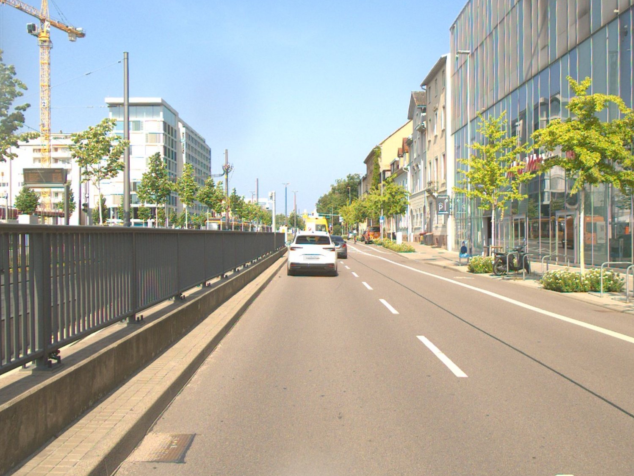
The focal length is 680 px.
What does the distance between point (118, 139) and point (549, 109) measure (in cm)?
2006

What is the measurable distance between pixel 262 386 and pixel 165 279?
8.27ft

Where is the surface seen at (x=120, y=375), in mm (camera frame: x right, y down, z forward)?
(-1752, 1171, 6146)

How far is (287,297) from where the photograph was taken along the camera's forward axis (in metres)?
16.1

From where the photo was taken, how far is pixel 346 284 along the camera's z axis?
20.7 m

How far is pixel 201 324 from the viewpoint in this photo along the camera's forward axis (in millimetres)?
10314

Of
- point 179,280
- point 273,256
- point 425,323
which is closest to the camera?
point 179,280

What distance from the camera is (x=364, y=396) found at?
6.45 m

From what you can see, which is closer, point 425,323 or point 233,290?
point 425,323

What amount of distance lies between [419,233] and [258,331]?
207ft

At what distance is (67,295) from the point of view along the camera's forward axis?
17.6 ft

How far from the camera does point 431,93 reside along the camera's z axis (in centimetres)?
6383

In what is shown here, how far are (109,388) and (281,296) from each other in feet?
35.5

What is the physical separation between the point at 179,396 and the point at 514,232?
34.7 meters

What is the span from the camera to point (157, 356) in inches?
296

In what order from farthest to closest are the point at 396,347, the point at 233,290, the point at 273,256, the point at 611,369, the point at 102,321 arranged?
the point at 273,256
the point at 233,290
the point at 396,347
the point at 611,369
the point at 102,321

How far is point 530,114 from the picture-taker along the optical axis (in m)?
35.5

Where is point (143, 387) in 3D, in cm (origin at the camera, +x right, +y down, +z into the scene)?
(-153, 125, 608)

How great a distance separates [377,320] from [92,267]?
284 inches

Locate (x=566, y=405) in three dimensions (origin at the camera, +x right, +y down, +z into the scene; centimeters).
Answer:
(226, 145, 617)

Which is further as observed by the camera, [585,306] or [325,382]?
[585,306]

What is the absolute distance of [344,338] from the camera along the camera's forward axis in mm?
10020

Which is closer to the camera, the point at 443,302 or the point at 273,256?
the point at 443,302
